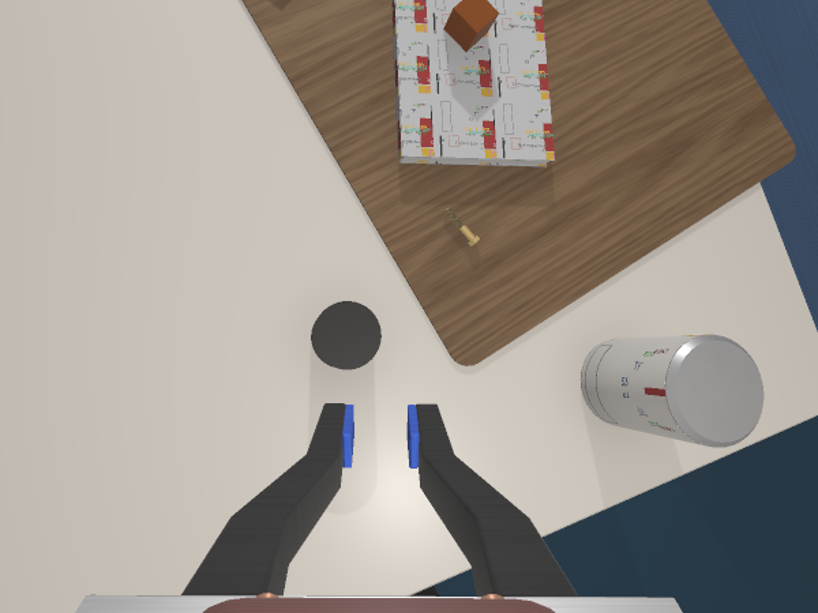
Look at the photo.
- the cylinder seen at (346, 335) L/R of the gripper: left
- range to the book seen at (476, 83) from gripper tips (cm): 37
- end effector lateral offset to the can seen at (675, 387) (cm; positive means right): 19
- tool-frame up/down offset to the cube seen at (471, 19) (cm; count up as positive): 15
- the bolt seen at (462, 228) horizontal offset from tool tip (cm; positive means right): 7
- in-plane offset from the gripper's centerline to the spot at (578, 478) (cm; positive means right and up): 16, -21
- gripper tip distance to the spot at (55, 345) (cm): 33
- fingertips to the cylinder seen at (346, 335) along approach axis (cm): 22
